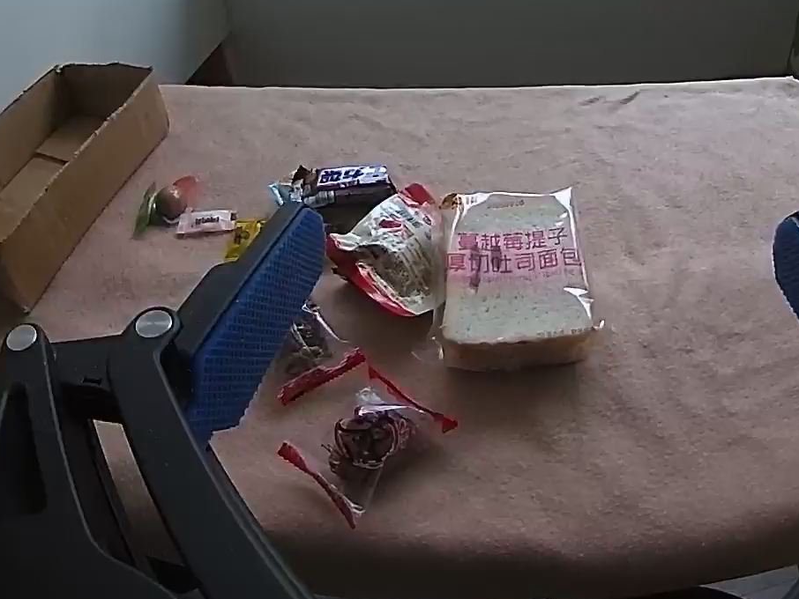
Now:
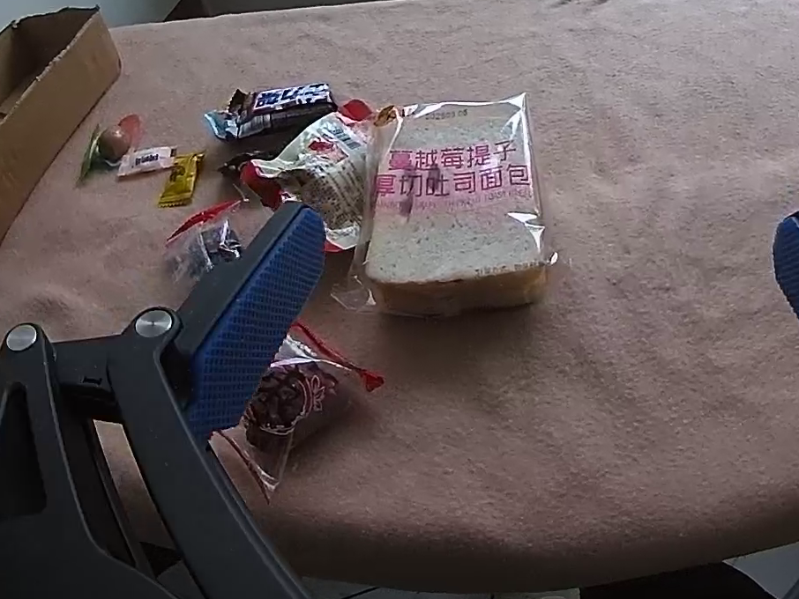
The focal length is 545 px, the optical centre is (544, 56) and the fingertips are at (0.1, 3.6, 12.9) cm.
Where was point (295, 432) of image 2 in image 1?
[383, 466]
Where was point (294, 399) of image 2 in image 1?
[383, 439]
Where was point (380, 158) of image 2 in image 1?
[446, 238]
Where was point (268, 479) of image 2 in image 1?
[355, 507]
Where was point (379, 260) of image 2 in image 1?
[454, 324]
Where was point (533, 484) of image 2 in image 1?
[583, 504]
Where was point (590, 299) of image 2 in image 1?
[626, 358]
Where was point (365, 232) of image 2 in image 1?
[436, 300]
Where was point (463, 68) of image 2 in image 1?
[506, 157]
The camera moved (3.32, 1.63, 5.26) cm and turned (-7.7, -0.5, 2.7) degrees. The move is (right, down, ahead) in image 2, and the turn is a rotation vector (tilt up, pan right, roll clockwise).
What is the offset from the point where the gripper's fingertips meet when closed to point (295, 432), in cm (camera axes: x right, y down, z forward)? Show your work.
In image 1: (383, 466)
Lens distortion: too large to triangulate
Depth by eye ≈ 15.6 cm
Right of the camera ≈ -9.6 cm
Down from the camera ≈ 14.5 cm
Offset = (right, down, depth) − fingertips = (-9.6, 14.5, 15.6) − (0.1, 3.6, 12.9) = (-9.7, 10.9, 2.7) cm
Between the fingers? no
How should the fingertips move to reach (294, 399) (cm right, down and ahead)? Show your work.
In image 1: (383, 439)
Lens distortion: too large to triangulate
Depth by eye ≈ 16.1 cm
Right of the camera ≈ -9.6 cm
Down from the camera ≈ 13.2 cm
Offset = (right, down, depth) − fingertips = (-9.6, 13.2, 16.1) − (0.1, 3.6, 12.9) = (-9.7, 9.6, 3.2) cm
Between the fingers? no
